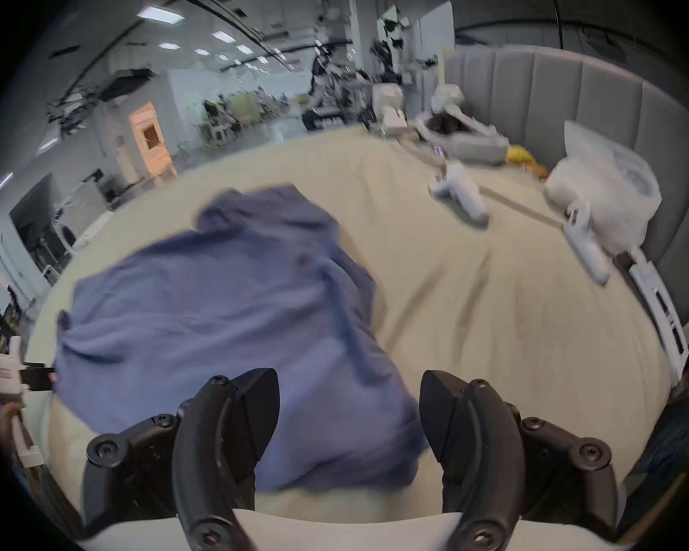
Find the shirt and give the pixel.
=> (229, 322)
